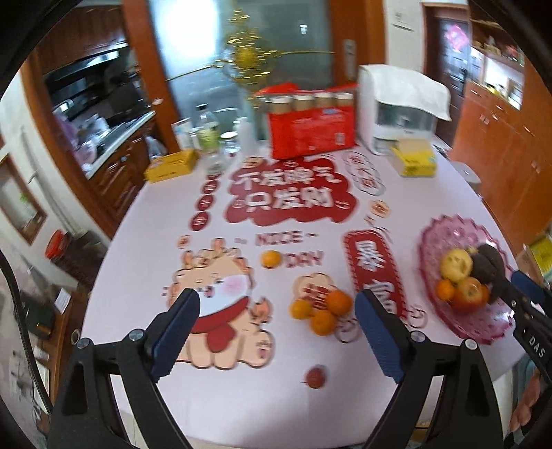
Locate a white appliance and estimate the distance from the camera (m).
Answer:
(399, 110), 0.475 m

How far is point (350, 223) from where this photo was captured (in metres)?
0.44

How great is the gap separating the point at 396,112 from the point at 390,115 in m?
0.03

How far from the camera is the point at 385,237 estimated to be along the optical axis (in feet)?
1.33

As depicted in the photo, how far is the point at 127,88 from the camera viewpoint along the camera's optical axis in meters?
1.37

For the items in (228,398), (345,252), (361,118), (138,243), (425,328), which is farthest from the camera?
(361,118)

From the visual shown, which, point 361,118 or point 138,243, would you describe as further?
point 361,118

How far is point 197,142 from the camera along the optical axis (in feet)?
2.17

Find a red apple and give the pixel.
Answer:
(466, 294)

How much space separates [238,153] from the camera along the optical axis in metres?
0.69

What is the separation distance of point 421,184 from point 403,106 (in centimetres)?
23.2

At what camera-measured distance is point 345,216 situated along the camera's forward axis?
0.45m

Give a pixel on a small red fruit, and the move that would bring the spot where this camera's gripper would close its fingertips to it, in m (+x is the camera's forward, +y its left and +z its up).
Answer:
(315,377), offset (0.131, -0.062, -0.179)

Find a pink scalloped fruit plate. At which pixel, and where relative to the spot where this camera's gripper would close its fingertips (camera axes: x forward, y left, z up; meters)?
(435, 238), offset (0.199, -0.315, 0.027)

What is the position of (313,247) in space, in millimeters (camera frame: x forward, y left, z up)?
(414, -77, -26)

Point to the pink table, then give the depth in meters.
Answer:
(155, 214), 0.545 meters

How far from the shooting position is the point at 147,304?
14.49 inches

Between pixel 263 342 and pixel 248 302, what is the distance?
0.08 meters

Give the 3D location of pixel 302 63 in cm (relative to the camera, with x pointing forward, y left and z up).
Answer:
(54.7, -9.5, 58.3)

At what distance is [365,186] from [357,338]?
380mm

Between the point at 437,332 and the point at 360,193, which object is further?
the point at 360,193

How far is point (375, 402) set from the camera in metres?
0.22
